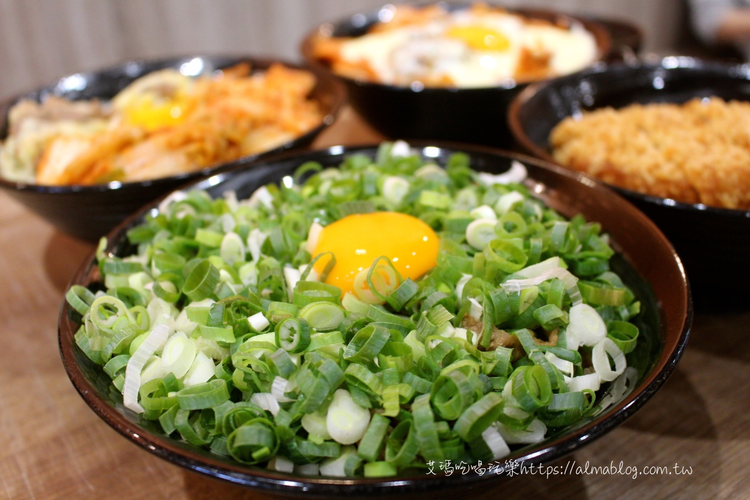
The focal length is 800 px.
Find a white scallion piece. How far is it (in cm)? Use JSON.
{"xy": [140, 363], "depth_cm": 21.1}
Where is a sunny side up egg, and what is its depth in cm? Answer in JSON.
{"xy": [375, 243], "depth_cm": 24.5}
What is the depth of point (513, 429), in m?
0.198
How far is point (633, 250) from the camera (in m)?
0.242
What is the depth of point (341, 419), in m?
0.198
